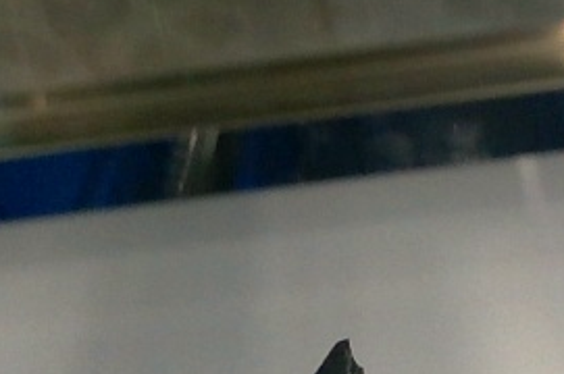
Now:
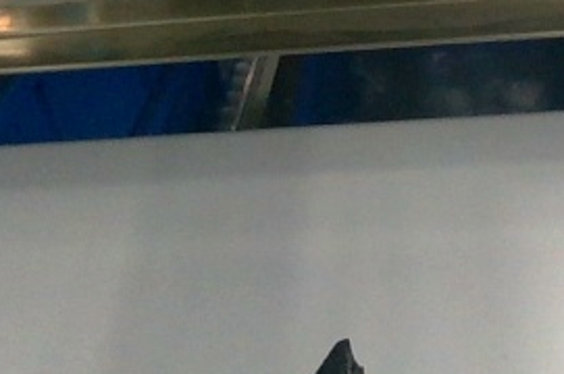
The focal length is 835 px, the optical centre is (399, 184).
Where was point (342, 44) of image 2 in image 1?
[273, 116]
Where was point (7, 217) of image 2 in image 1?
out of view
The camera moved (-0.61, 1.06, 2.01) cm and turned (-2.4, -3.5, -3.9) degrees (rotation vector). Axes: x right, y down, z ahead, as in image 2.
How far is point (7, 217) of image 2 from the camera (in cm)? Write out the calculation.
In image 1: out of view, so can't triangulate
Depth by eye ≈ 41.9 cm
